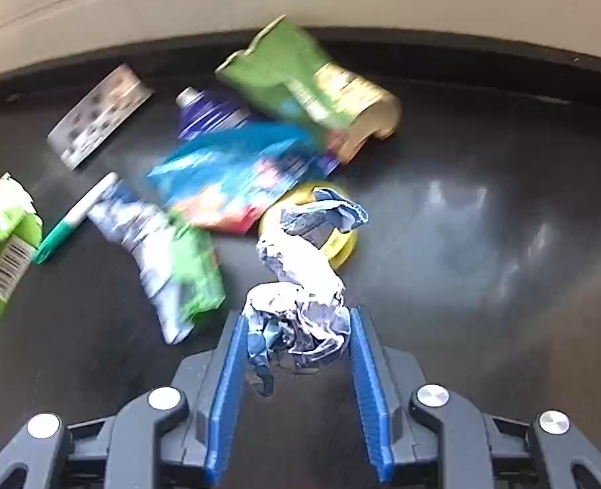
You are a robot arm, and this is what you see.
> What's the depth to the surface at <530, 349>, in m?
The camera is 0.203 meters from the surface at <530, 349>.
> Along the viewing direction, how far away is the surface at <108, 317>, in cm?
Around 26.8 centimeters.
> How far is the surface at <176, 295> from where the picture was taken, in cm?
Maybe 24.2 centimeters.
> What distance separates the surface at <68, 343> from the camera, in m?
Somewhere near 0.265 meters.
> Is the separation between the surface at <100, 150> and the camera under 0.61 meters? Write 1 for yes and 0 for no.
1
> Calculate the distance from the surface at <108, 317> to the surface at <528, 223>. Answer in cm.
My estimate is 29.6 centimeters.
